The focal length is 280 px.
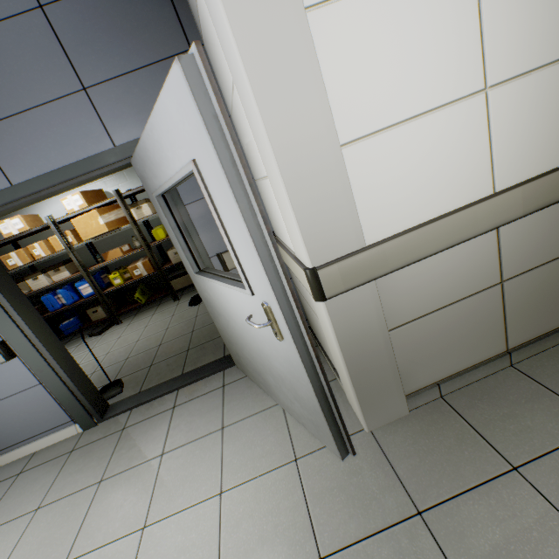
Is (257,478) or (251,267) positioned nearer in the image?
(251,267)

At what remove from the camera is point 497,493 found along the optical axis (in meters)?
1.26

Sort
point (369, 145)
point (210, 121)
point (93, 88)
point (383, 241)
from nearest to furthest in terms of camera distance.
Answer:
point (210, 121) → point (369, 145) → point (383, 241) → point (93, 88)

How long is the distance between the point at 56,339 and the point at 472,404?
343cm

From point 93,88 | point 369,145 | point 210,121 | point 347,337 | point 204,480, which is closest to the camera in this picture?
point 210,121

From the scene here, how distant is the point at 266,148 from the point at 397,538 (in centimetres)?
180

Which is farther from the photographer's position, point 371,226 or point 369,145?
point 371,226

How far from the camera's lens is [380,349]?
1.56 meters

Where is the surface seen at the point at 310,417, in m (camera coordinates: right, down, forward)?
(0.19, 0.83, 1.68)

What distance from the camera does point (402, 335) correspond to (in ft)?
5.25

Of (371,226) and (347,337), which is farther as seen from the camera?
(347,337)

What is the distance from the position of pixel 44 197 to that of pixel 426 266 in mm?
2831

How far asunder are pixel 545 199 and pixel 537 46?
0.69 m

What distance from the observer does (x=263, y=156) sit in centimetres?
134

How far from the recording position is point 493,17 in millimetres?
1177

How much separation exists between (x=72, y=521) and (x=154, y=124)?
102 inches

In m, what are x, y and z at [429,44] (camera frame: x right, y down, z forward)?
(0.62, -0.98, 1.17)

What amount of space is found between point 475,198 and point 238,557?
84.9 inches

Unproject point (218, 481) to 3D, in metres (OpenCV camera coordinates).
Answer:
(-0.39, 1.30, 1.79)

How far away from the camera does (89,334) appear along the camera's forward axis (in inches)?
217

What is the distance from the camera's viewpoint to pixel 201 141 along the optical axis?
106 centimetres

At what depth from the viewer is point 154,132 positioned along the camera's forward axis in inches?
55.4

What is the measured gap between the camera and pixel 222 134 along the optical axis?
1016 millimetres
